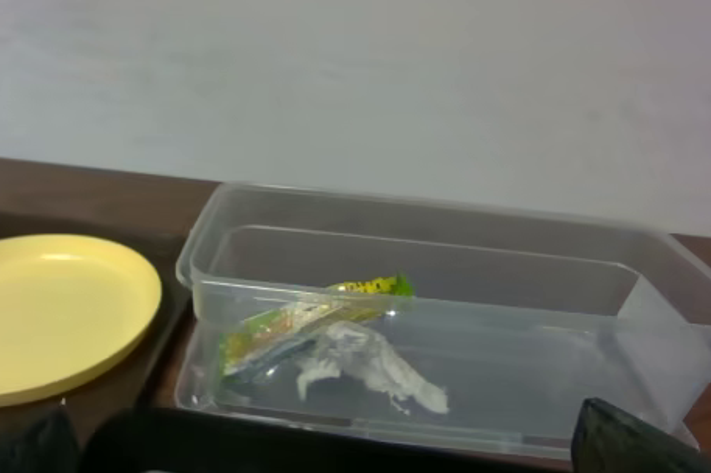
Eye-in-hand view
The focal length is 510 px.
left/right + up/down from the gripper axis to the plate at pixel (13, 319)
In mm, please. Go 216 millimeters left and 114 millimeters down.
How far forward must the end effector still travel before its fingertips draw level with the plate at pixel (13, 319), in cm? Around 23.5 centimeters forward.
